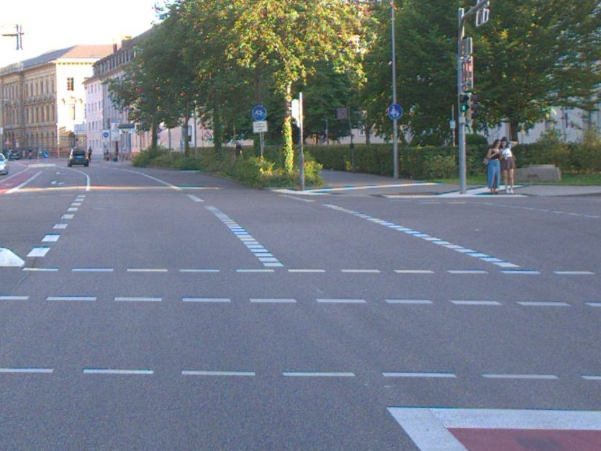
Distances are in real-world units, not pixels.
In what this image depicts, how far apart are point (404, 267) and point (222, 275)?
2676 millimetres

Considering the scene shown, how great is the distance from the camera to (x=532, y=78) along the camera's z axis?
44.9m

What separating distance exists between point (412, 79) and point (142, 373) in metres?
41.7

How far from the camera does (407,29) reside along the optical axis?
48.9 metres

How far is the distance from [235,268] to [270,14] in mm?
26157

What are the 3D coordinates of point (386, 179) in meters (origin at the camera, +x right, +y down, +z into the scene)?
(3.31, -1.71, 46.09)

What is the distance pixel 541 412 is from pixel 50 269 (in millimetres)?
9085

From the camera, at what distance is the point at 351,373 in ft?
26.7

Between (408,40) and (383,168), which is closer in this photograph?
(408,40)

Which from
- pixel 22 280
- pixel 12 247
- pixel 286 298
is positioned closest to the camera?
pixel 286 298

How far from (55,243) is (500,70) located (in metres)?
30.1

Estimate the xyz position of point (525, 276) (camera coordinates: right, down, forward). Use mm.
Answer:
(2762, 584, 14850)

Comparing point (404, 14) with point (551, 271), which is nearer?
point (551, 271)

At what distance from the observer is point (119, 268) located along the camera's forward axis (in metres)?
15.1

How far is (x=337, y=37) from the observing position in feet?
165

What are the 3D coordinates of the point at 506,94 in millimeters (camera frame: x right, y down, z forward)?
(8416, -5142, 48680)

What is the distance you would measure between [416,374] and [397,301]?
3.96 metres

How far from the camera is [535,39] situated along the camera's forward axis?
1821 inches

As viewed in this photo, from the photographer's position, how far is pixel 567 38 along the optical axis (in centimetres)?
4610

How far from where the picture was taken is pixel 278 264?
1585 centimetres

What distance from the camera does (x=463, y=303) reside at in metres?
12.1

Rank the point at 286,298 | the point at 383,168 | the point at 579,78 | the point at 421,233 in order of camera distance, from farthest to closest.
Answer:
the point at 383,168, the point at 579,78, the point at 421,233, the point at 286,298
